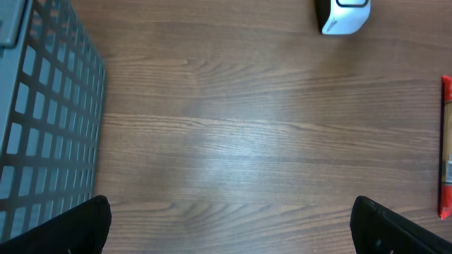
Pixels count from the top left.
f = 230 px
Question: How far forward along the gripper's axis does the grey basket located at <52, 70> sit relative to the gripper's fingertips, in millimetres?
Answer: 176 mm

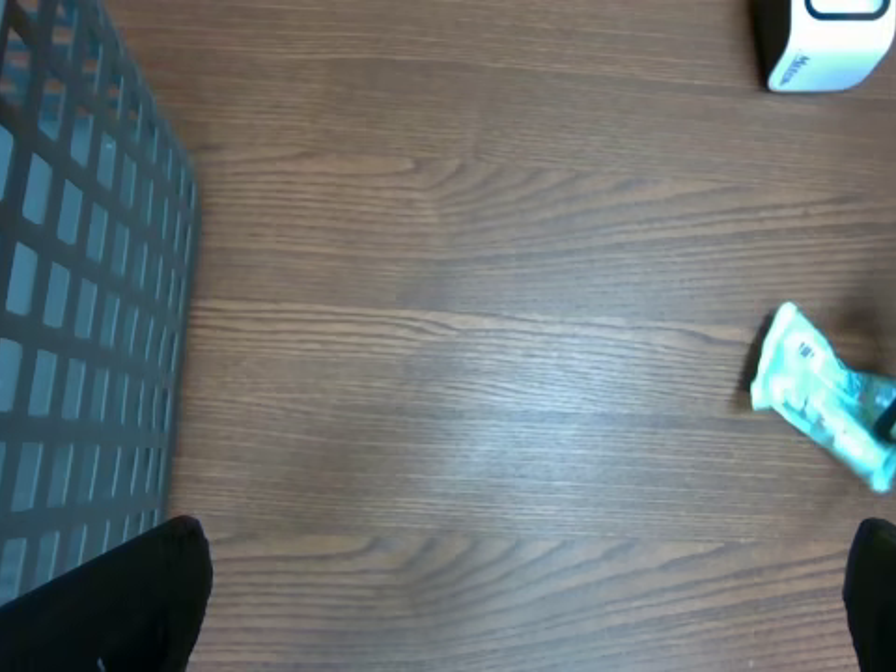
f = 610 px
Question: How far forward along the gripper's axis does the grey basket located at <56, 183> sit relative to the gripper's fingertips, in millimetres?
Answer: 177 mm

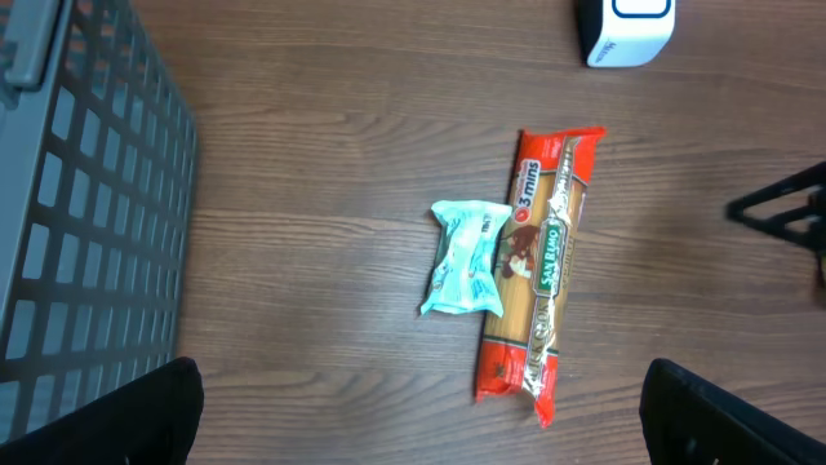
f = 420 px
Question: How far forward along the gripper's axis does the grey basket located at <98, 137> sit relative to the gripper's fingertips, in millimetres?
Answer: 183 mm

